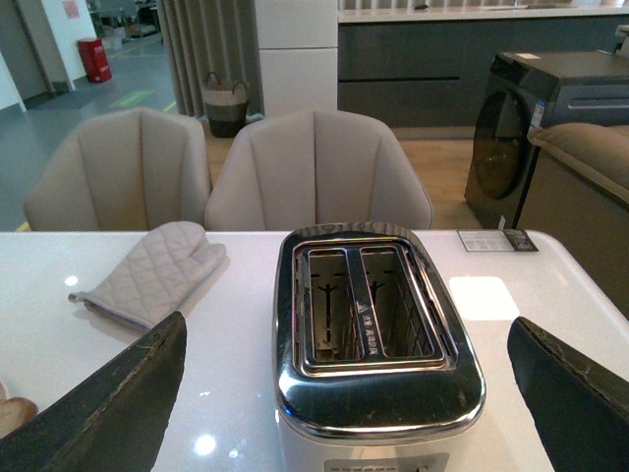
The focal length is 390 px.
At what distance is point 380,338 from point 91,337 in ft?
1.485

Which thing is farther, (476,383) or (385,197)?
(385,197)

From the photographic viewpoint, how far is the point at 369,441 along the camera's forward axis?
243 mm

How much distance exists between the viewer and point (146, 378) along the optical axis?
0.078m

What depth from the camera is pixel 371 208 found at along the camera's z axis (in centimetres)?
93.1

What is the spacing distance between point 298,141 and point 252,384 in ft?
1.893

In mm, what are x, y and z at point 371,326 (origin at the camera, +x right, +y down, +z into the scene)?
(46, 69, 311)

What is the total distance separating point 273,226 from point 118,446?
85.9 centimetres

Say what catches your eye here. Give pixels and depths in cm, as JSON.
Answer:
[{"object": "mitt", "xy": [152, 271], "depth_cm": 63.6}, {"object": "toaster", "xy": [377, 392], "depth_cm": 26.0}]

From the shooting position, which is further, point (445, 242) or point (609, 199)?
point (609, 199)

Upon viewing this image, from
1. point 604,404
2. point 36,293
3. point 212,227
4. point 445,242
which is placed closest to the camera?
point 604,404

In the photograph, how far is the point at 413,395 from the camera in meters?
0.258

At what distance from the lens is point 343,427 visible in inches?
9.55

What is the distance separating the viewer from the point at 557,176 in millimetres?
1507

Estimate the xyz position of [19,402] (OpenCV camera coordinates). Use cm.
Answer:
(-33.6, 18.5, 44.2)

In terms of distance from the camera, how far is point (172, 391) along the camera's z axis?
3.56 inches

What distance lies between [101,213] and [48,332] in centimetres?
50.4

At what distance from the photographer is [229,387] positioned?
48.5 centimetres
